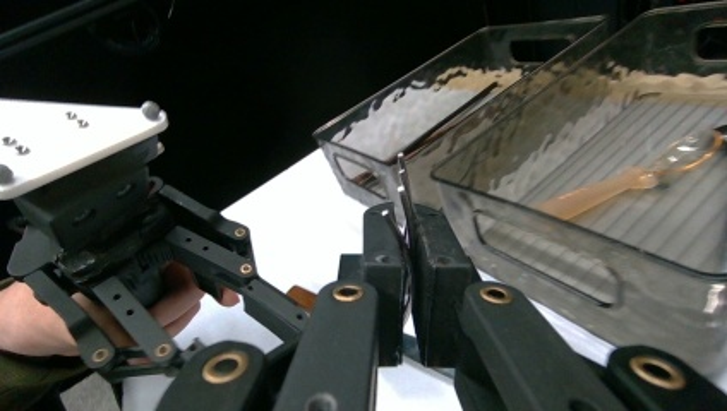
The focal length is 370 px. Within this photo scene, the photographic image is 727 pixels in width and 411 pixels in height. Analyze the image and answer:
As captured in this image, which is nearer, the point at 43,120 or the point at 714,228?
the point at 43,120

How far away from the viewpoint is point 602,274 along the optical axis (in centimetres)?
22.2

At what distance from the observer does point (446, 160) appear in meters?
0.24

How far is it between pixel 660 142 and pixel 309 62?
0.99m

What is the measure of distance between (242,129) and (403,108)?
0.76m

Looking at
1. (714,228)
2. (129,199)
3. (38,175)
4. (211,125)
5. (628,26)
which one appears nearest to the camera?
(38,175)

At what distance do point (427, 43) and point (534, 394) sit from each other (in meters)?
1.44

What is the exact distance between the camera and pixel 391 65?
1267 millimetres

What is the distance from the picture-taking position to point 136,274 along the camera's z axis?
0.605 feet

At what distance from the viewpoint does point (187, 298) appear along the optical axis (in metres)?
0.22

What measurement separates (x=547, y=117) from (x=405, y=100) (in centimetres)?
18.0

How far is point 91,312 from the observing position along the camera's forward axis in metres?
0.17

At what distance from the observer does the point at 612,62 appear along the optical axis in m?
0.31

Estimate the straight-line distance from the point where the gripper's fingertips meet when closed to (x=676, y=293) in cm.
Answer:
11.4

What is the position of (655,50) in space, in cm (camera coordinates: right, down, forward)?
(25.4, -13.5, 32.1)

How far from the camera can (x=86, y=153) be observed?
0.14m

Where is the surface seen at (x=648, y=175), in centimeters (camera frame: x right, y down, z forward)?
(19.6, -2.1, 25.4)

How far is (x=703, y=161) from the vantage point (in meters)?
0.26

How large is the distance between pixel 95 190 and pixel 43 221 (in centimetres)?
2.1

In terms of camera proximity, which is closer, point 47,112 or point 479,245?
point 47,112

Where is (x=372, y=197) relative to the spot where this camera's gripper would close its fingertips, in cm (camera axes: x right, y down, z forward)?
(0.0, -1.4, 23.4)

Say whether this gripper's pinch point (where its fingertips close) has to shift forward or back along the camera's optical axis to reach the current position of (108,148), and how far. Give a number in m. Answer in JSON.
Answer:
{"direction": "forward", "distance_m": 0.037}

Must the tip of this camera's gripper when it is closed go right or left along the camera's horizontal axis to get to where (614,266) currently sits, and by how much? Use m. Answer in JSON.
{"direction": "right", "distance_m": 0.096}

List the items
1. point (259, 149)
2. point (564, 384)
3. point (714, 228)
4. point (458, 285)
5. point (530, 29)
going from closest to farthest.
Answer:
point (564, 384) < point (458, 285) < point (714, 228) < point (530, 29) < point (259, 149)

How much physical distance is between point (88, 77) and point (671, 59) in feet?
3.52

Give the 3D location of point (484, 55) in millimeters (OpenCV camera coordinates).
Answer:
(153, -189, 468)

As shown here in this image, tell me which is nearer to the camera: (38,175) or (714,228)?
(38,175)
